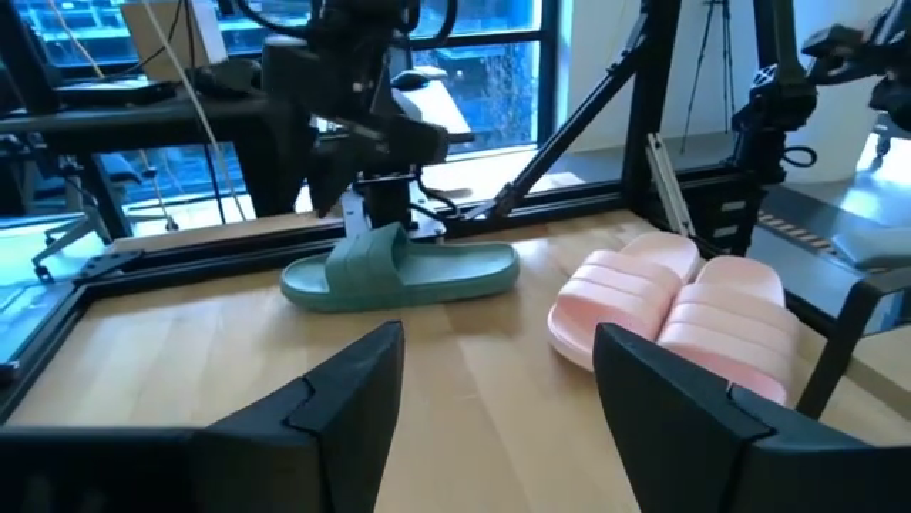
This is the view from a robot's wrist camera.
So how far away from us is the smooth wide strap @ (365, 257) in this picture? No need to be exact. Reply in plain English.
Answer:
The depth of the smooth wide strap @ (365, 257) is 48cm.
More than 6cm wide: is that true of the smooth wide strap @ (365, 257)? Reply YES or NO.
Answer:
YES
